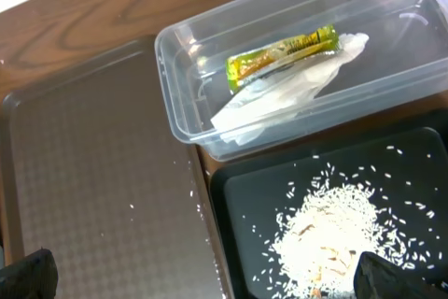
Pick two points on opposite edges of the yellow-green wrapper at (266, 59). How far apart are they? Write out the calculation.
Real size ≈ 13.3 cm
Opposite edges: (227, 76), (335, 31)
Size in pixels = √((335 - 227)² + (76 - 31)²) = 117 px
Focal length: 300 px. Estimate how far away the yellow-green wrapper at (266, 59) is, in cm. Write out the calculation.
Distance = focal length × real size / size in pixels = 300 × 13.3 / 117 = 34.1 cm
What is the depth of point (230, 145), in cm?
35.0
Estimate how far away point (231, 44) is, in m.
0.391
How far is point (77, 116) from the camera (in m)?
0.447
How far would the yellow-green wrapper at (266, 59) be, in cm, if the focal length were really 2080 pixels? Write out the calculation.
Distance = focal length × real size / size in pixels = 2080 × 13.3 / 117 = 236.4 cm
